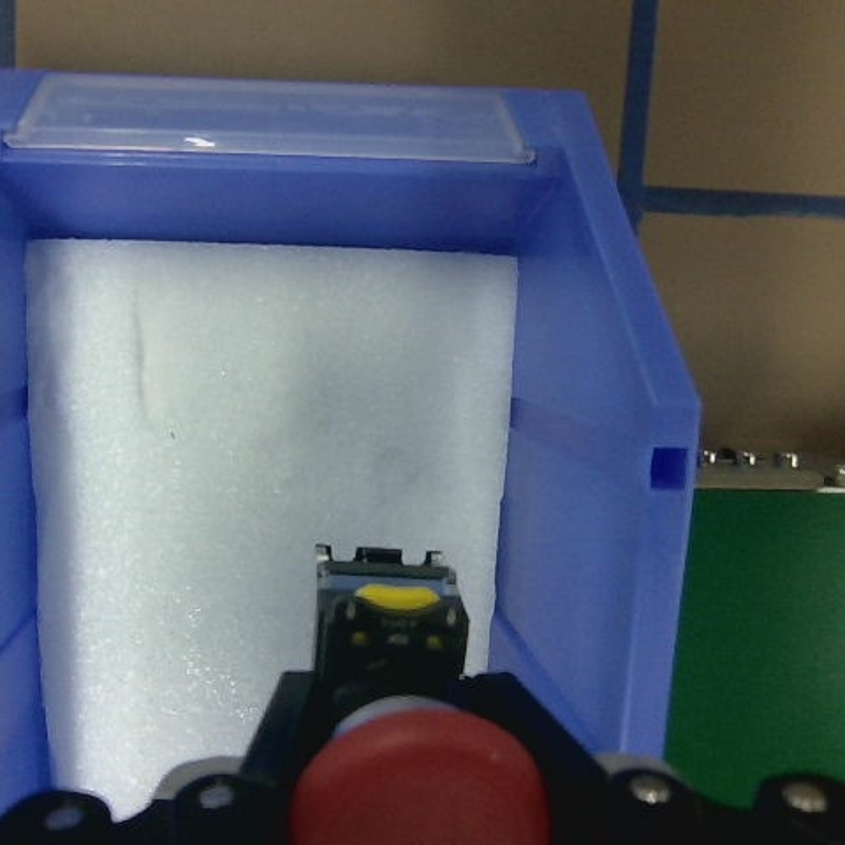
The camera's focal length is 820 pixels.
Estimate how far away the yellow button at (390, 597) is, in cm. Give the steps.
True size ≈ 1.6 cm
Edges: (360, 597), (439, 597)
Apparent size = 439 − 360 = 79 px
Depth = focal length × true size ÷ apparent size = 820 × 1.6 ÷ 79 = 16.6 cm
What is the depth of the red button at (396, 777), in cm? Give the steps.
True size ≈ 3.3 cm
Edges: (301, 777), (539, 777)
Apparent size = 539 − 301 = 238 px
Depth = focal length × true size ÷ apparent size = 820 × 3.3 ÷ 238 = 11.4 cm
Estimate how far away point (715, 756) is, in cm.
28.2
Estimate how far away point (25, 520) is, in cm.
29.0
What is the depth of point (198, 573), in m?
0.297
